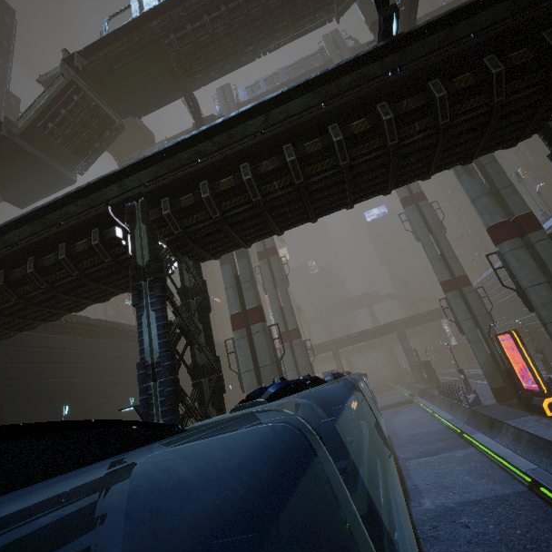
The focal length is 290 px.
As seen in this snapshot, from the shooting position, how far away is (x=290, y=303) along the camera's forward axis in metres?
28.6

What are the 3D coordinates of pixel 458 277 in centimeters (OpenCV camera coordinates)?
(1570, 15, 2475)

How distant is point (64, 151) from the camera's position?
78.9ft

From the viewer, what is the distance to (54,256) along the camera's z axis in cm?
986

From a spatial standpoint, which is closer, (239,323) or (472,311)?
(239,323)

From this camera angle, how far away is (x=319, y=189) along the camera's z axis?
29.2ft

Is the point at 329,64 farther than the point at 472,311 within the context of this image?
Yes

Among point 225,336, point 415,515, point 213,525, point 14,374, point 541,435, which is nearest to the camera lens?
point 213,525

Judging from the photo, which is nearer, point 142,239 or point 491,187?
point 142,239

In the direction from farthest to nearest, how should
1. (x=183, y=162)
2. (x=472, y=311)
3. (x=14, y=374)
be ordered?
(x=472, y=311), (x=14, y=374), (x=183, y=162)

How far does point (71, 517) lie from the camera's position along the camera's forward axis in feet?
53.7

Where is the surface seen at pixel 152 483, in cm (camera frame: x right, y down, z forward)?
(-126, 212, 295)

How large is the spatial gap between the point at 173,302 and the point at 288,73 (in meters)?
46.3

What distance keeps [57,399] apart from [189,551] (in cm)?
2040

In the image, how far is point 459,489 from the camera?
12934 millimetres

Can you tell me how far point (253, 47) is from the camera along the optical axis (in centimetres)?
2141

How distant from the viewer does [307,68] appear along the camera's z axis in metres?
39.0

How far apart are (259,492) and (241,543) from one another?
95cm

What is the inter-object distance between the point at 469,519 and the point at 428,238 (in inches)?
843

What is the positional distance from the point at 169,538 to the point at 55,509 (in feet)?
63.2

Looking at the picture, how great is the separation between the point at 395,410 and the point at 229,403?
22.1 meters

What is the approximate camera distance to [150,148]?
141 ft

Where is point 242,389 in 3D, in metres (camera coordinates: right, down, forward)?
(-1.96, 6.73, 17.16)
